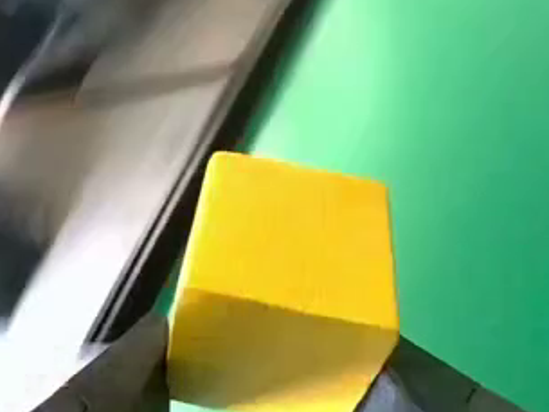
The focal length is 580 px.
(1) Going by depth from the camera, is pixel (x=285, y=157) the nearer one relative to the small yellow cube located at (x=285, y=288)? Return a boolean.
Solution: false
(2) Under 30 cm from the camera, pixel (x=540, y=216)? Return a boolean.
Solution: true
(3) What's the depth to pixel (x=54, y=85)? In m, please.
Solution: 3.072 m
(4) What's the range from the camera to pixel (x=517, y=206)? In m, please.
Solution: 0.222 m
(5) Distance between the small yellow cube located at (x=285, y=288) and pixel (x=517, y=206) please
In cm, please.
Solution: 16.9 cm
